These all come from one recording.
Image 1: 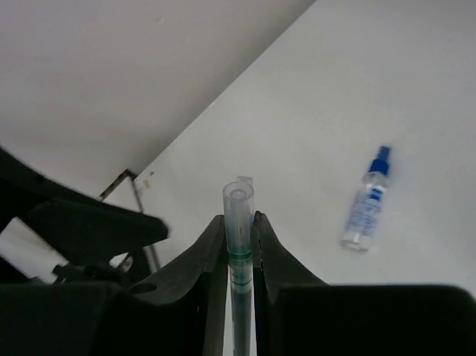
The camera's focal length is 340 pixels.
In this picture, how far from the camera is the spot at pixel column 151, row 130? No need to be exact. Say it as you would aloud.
Seventy-two centimetres
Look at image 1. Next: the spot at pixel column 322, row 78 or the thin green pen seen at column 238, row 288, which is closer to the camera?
The thin green pen seen at column 238, row 288
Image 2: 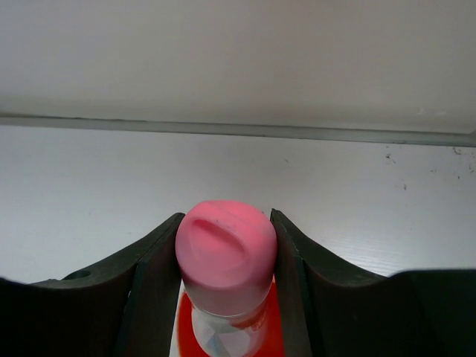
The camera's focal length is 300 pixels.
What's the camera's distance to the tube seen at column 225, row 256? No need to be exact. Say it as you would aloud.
Eleven centimetres
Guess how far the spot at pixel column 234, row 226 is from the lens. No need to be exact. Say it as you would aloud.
Eleven centimetres
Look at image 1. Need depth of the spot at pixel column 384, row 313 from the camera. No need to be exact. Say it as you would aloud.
Three centimetres
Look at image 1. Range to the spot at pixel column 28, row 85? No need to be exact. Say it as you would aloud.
Fifty-nine centimetres
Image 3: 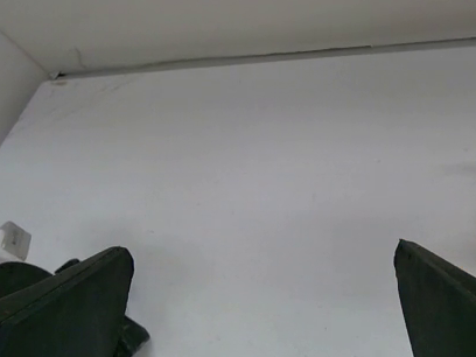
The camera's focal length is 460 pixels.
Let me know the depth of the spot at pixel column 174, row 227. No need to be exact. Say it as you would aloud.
Fifty-five centimetres
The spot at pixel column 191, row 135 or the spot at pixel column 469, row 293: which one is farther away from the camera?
The spot at pixel column 191, row 135
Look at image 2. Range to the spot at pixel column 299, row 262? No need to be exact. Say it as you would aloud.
Eight centimetres
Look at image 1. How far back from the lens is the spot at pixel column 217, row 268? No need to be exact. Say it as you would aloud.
Nine centimetres
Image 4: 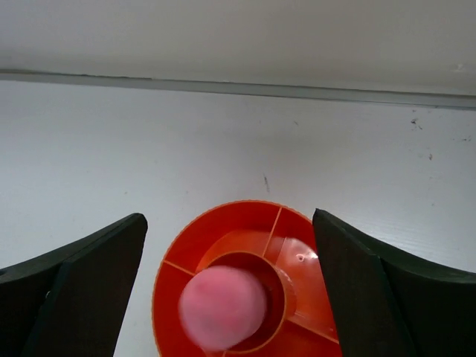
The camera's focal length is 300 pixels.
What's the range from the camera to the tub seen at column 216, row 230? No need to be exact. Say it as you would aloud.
Twenty-seven centimetres
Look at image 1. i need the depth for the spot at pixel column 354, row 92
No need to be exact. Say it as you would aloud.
Forty-nine centimetres
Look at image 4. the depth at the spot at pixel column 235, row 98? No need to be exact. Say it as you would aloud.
Thirty-nine centimetres
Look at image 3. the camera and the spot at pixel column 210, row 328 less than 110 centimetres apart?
Yes
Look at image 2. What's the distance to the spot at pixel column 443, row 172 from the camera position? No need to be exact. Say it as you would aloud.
Thirty-five centimetres
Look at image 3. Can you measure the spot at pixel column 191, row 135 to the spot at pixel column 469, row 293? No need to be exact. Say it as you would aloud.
Fifty-five centimetres
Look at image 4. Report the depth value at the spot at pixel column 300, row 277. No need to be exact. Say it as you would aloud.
Twenty-four centimetres
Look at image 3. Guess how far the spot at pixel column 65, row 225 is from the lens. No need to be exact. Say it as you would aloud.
Sixty-three centimetres
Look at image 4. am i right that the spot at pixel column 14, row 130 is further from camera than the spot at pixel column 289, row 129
Yes
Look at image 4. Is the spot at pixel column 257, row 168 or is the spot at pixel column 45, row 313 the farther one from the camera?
The spot at pixel column 257, row 168
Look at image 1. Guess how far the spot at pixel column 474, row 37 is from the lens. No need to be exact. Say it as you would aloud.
Forty-one centimetres
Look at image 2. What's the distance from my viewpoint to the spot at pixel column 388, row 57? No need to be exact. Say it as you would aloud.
Twenty-nine centimetres
